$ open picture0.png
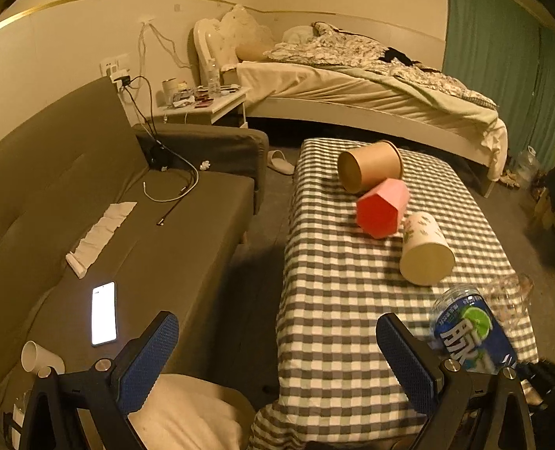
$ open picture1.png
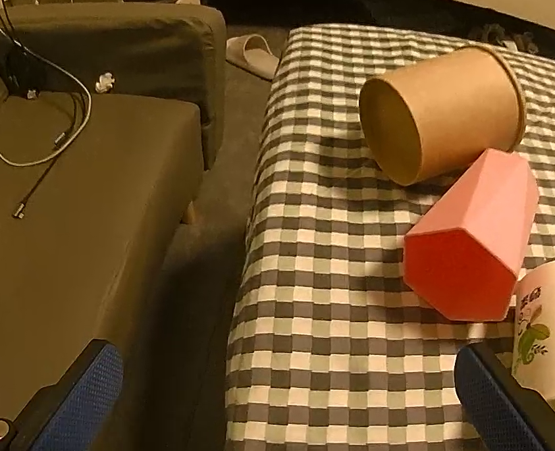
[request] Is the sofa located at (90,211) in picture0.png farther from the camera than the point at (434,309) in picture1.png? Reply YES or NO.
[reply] YES
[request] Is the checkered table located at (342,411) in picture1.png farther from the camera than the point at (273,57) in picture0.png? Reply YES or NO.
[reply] NO
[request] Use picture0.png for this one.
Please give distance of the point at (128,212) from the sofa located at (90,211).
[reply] 0.147 meters
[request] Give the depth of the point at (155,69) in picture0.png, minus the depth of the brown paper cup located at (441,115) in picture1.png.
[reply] 0.705 meters
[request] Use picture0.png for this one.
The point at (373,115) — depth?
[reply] 1.233 meters
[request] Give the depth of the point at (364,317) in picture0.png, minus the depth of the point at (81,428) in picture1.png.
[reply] 0.153 meters
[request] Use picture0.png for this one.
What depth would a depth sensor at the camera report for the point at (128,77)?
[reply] 0.693 meters
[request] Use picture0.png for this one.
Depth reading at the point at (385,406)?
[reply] 0.162 meters
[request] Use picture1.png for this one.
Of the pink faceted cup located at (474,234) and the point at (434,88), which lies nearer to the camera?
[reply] The pink faceted cup located at (474,234)
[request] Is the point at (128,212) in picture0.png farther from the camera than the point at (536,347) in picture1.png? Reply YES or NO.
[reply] YES
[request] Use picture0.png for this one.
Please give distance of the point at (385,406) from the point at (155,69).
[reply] 1.424 meters
